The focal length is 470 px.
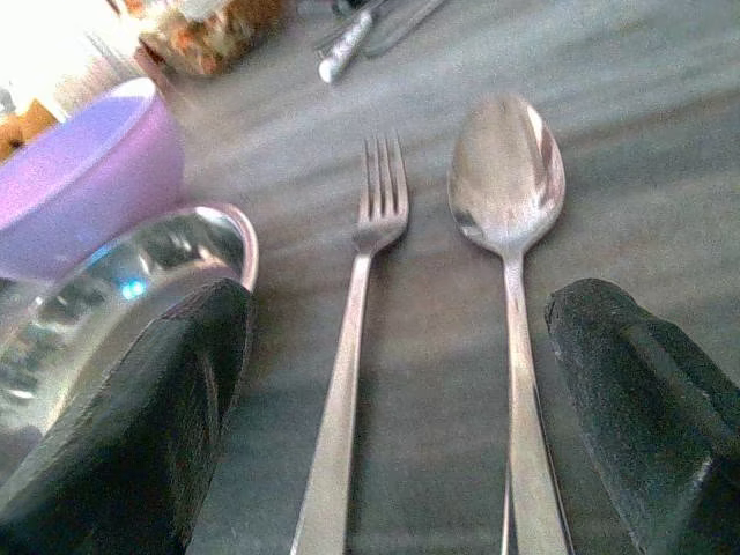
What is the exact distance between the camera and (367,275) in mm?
158

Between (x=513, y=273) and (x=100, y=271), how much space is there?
19.2cm

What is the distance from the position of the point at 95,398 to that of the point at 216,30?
443 millimetres

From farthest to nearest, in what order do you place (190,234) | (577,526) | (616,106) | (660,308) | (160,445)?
(190,234) > (616,106) > (660,308) > (577,526) > (160,445)

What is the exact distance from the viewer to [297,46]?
0.361 metres

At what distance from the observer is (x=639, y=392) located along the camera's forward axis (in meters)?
0.068

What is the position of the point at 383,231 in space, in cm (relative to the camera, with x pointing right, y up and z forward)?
(0.6, 1.5, 16.9)

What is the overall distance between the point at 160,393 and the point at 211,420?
0.60 inches

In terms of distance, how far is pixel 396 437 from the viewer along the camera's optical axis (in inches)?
4.66

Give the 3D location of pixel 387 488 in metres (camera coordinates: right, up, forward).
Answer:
(0.005, -0.051, 0.111)

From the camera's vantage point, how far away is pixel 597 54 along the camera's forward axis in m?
0.182

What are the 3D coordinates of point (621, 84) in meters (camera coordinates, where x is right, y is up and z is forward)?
(0.091, 0.067, 0.164)

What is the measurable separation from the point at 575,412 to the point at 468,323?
3.8cm

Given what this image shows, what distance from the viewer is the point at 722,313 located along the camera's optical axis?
10.1 centimetres

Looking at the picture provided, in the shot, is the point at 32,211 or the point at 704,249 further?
the point at 32,211

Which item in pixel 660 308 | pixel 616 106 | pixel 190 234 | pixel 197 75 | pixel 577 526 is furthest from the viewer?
pixel 197 75

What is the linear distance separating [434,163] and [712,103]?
0.090 metres

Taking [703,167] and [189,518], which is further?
[703,167]

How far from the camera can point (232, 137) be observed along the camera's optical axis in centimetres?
29.9

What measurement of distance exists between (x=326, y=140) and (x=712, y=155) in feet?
0.541

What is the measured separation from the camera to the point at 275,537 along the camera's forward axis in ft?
0.373

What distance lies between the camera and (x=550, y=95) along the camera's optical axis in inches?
6.99

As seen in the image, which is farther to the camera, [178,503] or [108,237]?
[108,237]
